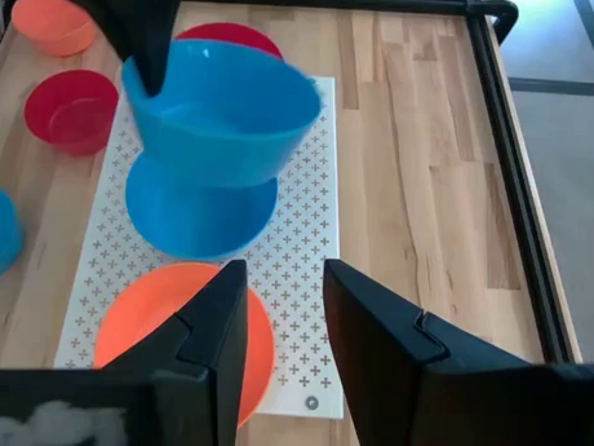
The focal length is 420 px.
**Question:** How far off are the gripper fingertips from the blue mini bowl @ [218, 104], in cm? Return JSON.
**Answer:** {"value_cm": 22.2}

